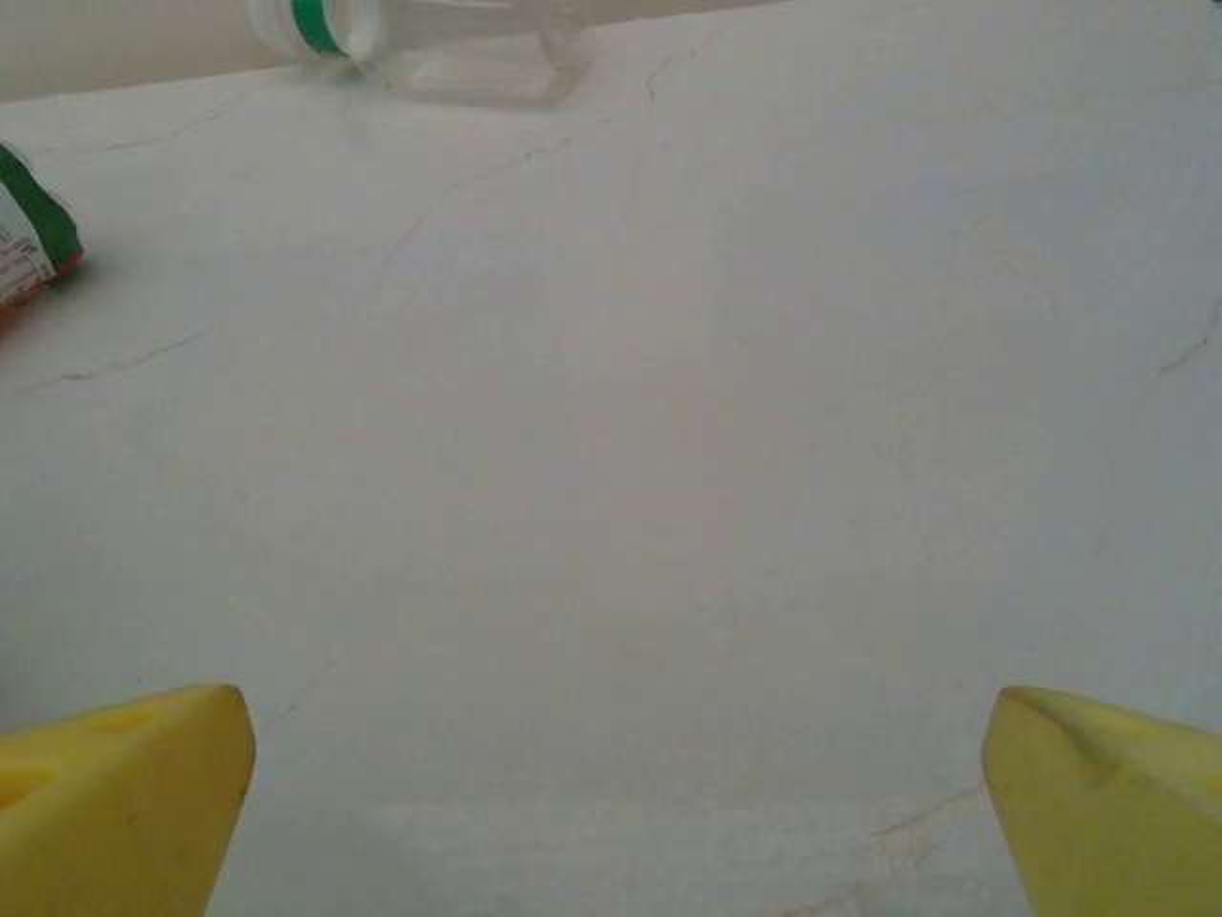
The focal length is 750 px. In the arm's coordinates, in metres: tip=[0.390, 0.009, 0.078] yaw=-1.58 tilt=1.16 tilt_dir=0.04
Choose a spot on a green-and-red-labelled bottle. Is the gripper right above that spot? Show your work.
Green-and-red-labelled bottle: pixel (41, 243)
Where the gripper would land: (653, 844)
Error right in the image ≈ -0.219 m
Error up in the image ≈ 0.198 m
Image right, in the arm's axes = (cos(yaw), sin(yaw)) = (cos(-1.58), sin(-1.58)) = (-0.009, -1.000)
Image up, in the arm's axes = (-sin(yaw), cos(yaw)) = (1.000, -0.009)
Move = error right × image right + error up × image up = -0.219 × (-0.009, -1.000) + 0.198 × (1.000, -0.009) = (0.200, 0.217) m
Goal = tip + move = (0.390, 0.009) + (0.200, 0.217) = (0.590, 0.226) m
Length of the move = √(0.200² + 0.217²) = 0.295 m
Lined up (within 0.02 m)? 0.295 ≥ 0.02, so no
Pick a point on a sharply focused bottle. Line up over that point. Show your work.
Sharply focused bottle: pixel (485, 52)
Where the gripper would land: (653, 844)
Error right in the image ≈ -0.074 m
Error up in the image ≈ 0.360 m
Image right, in the arm's axes = (cos(yaw), sin(yaw)) = (cos(-1.58), sin(-1.58)) = (-0.009, -1.000)
Image up, in the arm's axes = (-sin(yaw), cos(yaw)) = (1.000, -0.009)
Move = error right × image right + error up × image up = -0.074 × (-0.009, -1.000) + 0.360 × (1.000, -0.009) = (0.361, 0.071) m
Goal = tip + move = (0.390, 0.009) + (0.361, 0.071) = (0.751, 0.080) m
Length of the move = √(0.361² + 0.071²) = 0.368 m
Lined up to begin with (within 0.02 m)? 0.368 ≥ 0.02, so no
